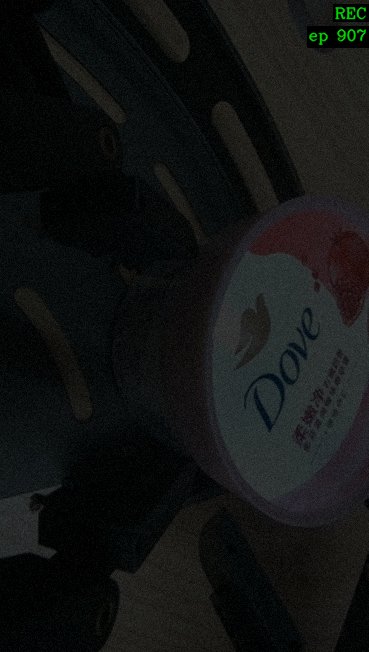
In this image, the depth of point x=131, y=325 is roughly 10 cm.
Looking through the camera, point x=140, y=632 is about 15 cm away.
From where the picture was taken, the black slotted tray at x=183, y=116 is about 15 cm away.
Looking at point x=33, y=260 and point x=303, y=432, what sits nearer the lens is point x=303, y=432.
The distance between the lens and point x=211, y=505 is 16 cm.
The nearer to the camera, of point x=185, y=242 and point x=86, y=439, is point x=185, y=242.
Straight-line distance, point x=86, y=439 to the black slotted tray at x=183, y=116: 15 cm.
